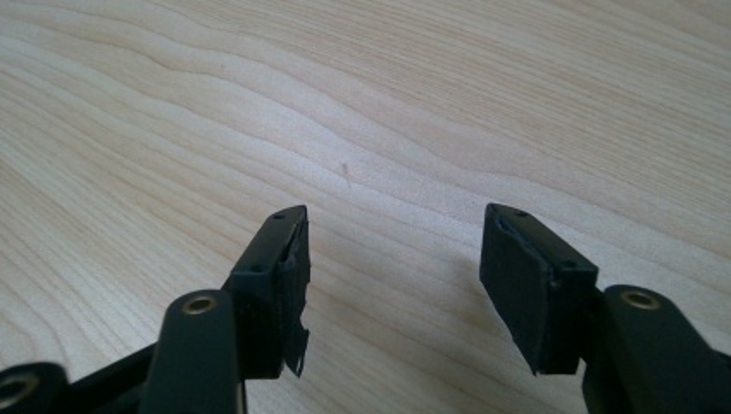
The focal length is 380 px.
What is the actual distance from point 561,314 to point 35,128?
20.1 cm

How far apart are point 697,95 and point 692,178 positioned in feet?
0.117

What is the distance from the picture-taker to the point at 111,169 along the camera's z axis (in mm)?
144

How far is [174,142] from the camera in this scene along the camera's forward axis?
0.480ft

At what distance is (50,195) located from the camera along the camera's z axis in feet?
0.463

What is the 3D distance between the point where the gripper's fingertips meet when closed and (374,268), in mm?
16

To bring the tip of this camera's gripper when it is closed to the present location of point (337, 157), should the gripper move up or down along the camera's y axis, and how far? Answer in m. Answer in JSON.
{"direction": "up", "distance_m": 0.024}

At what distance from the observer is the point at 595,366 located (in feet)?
0.214

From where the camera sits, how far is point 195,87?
15.7 cm

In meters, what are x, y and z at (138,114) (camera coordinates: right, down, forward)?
(-0.093, -0.038, 0.154)

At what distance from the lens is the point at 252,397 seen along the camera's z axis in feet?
0.341

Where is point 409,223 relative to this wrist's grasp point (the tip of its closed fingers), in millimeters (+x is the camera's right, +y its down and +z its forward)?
(6, -1, 13)

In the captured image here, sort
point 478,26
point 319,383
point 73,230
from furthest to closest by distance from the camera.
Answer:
point 478,26, point 73,230, point 319,383

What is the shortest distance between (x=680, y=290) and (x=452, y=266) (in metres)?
0.067

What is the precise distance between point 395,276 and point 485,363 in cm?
3.5

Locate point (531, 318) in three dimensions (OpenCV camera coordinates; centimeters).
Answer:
(3.3, 2.2, 7.4)

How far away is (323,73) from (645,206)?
0.126 m

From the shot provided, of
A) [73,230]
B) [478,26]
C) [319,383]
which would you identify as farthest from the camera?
[478,26]

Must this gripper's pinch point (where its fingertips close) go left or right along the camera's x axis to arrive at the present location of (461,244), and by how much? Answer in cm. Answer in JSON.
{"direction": "right", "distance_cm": 2.2}

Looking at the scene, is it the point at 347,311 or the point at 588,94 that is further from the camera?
the point at 588,94

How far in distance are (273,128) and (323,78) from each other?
3.0 cm

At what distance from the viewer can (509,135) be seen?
5.33 inches

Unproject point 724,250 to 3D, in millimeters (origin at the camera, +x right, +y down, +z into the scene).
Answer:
(109, 13, 113)

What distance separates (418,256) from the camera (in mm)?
120

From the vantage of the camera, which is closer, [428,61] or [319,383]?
[319,383]

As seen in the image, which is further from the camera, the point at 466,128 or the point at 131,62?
the point at 131,62

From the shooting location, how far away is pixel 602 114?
0.445 ft
